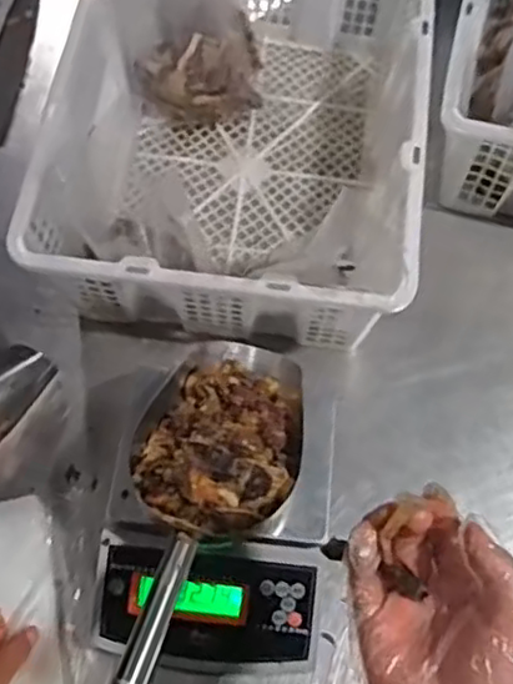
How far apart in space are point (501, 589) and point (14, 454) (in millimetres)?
500

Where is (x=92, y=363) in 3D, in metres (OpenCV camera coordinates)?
(-0.168, 0.022, 0.798)

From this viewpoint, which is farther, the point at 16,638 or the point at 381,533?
the point at 16,638

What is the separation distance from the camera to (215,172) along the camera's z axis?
2.911ft

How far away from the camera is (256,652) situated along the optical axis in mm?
636

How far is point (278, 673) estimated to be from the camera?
26.54 inches

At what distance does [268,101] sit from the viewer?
934 millimetres

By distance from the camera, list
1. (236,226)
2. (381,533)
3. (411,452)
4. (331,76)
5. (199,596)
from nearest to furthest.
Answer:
(381,533) < (199,596) < (411,452) < (236,226) < (331,76)

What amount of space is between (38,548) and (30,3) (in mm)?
719

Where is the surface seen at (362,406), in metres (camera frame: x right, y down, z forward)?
(0.109, 0.066, 0.790)

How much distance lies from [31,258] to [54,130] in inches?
4.93

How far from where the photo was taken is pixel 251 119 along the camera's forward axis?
920 mm

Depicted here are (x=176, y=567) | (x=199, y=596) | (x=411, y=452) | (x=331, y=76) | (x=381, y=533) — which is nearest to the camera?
(x=381, y=533)

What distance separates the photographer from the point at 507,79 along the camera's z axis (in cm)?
78.5

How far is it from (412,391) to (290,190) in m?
0.27

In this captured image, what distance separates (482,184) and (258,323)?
288 mm

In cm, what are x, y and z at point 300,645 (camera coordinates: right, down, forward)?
(3.6, 25.1, 64.4)

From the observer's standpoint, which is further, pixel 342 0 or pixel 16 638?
pixel 342 0

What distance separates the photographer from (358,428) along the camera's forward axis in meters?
0.78

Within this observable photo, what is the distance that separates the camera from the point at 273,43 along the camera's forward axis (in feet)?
3.19

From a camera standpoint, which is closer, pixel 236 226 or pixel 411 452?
pixel 411 452

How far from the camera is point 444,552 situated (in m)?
0.43

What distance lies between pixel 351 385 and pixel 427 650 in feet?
1.34
